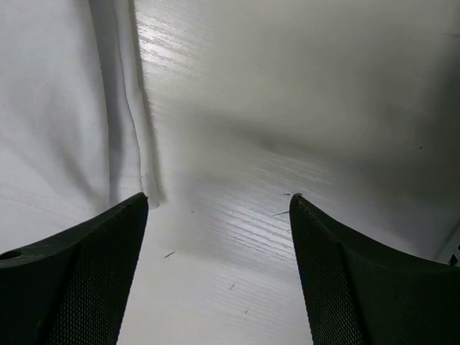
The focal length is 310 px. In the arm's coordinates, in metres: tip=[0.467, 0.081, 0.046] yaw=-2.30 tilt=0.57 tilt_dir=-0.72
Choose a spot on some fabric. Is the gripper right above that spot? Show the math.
Fabric: pixel (61, 143)
Where the gripper would land: (220, 178)
Error right in the picture ≈ -0.088 m
Error up in the picture ≈ 0.021 m
Picture right, in the arm's axes = (cos(yaw), sin(yaw)) = (cos(-2.30), sin(-2.30)) = (-0.666, -0.746)
Picture up, in the arm's axes = (-sin(yaw), cos(yaw)) = (0.746, -0.666)
Move = error right * picture right + error up * picture up = -0.088 * (-0.666, -0.746) + 0.021 * (0.746, -0.666) = (0.074, 0.052) m
Goal = tip + move = (0.467, 0.081) + (0.074, 0.052) = (0.541, 0.133) m
Distance to move = sqrt(0.074^2 + 0.052^2) = 0.090 m
Lined up (within 0.02 m)? 0.090 >= 0.02, so no
